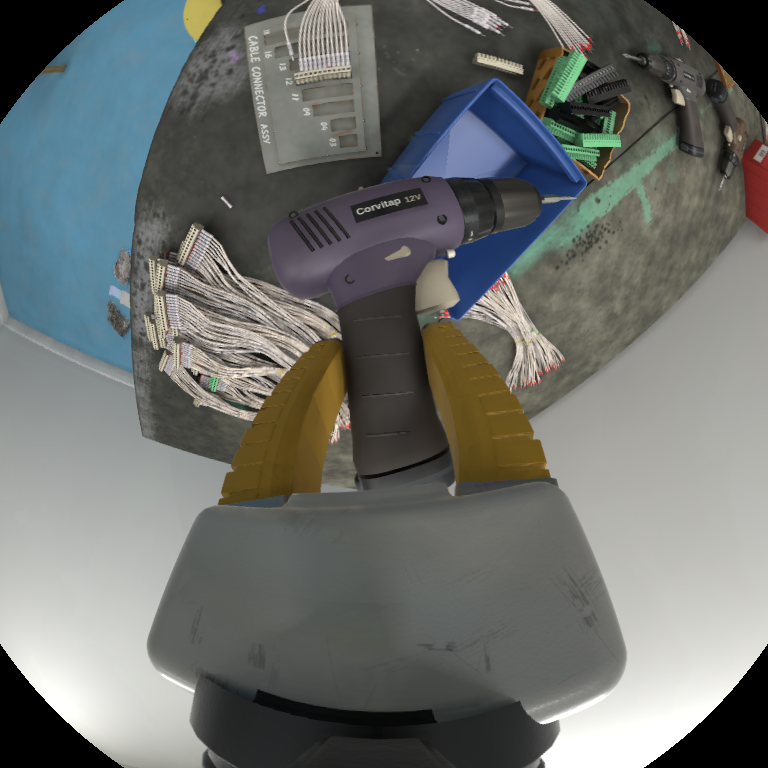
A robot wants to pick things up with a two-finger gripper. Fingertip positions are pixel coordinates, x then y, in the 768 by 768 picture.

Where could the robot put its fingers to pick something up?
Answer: [[491, 77], [498, 51]]

